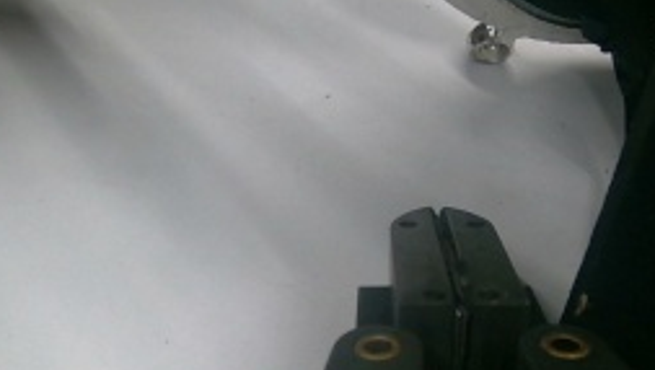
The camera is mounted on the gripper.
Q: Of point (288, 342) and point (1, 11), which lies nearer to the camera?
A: That would be point (288, 342).
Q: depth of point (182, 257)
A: 5.0 inches, roughly.
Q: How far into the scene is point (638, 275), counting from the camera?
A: 2.6 inches from the camera.
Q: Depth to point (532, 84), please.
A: Maybe 5.7 inches.
